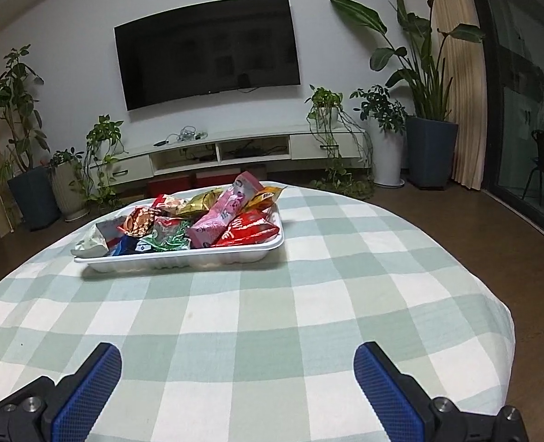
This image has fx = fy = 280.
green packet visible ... yes
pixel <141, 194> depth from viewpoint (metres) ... 2.0
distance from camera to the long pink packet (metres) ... 0.3
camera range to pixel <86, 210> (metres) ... 1.9
